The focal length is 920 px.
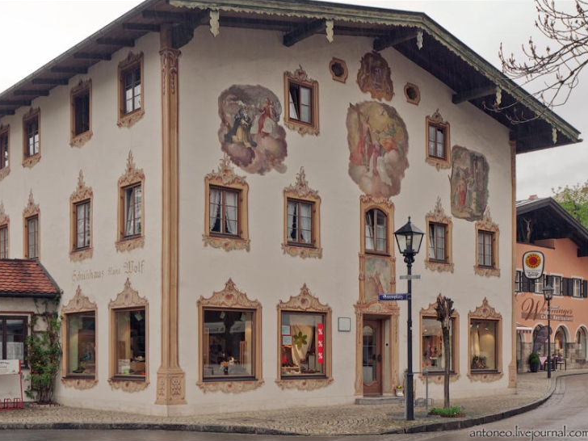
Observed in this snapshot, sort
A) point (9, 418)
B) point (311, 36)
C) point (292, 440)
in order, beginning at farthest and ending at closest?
point (311, 36)
point (9, 418)
point (292, 440)

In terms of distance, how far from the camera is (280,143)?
2119 cm

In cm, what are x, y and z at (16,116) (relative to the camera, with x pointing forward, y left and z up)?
(2587, 781, 292)

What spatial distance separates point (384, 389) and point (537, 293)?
71.8 feet

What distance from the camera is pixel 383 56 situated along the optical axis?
24042 mm

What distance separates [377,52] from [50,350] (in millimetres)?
11168

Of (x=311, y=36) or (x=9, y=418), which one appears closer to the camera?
(x=9, y=418)

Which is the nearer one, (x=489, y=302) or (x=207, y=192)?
(x=207, y=192)

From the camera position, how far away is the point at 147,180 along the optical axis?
778 inches

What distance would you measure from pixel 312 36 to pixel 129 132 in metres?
5.12

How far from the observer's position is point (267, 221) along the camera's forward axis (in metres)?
20.7

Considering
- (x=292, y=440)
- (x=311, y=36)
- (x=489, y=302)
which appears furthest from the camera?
(x=489, y=302)

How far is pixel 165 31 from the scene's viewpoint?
19401 millimetres

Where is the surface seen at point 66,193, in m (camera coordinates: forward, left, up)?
(22.77, 5.64, 0.67)

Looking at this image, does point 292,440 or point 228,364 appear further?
point 228,364

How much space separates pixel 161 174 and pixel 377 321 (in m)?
7.38

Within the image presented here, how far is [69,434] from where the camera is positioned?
52.3 feet

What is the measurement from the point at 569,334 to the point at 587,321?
90.1 inches

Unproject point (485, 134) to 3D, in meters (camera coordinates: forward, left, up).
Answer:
(26.93, -5.63, 2.53)

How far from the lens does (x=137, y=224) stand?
66.2 ft

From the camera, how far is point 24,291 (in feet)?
72.7

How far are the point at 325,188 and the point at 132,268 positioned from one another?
5078 mm

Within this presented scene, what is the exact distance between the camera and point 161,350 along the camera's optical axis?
1884 cm
